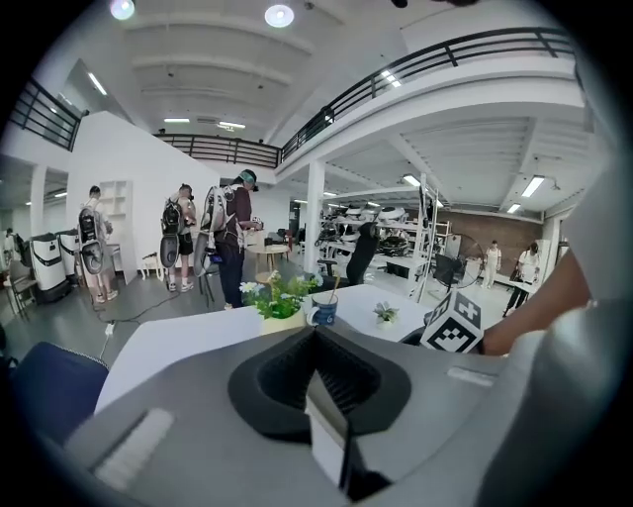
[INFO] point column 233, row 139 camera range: 3.60 meters
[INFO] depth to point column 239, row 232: 1.36 meters
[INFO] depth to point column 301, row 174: 3.88 meters
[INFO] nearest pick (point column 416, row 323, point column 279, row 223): point column 416, row 323
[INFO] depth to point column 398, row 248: 1.79 meters
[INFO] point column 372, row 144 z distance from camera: 2.26 meters
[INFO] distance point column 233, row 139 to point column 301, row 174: 2.51 meters
